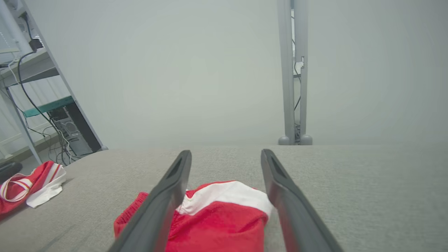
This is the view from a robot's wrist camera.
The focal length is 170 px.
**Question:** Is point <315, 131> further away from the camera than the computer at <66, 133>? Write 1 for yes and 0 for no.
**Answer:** 0

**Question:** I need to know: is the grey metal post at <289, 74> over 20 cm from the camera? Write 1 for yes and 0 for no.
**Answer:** 1

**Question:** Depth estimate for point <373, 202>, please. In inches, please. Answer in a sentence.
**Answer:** Point <373, 202> has a depth from the camera of 7.7 in.

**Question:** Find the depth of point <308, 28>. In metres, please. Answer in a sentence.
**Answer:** From the viewpoint of this photo, point <308, 28> is 0.470 m away.

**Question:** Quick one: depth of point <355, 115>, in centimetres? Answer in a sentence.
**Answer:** The z-distance from the camera to point <355, 115> is 53.7 cm.

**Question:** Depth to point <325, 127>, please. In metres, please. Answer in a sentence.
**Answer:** The estimated depth of point <325, 127> from the camera is 0.589 m.

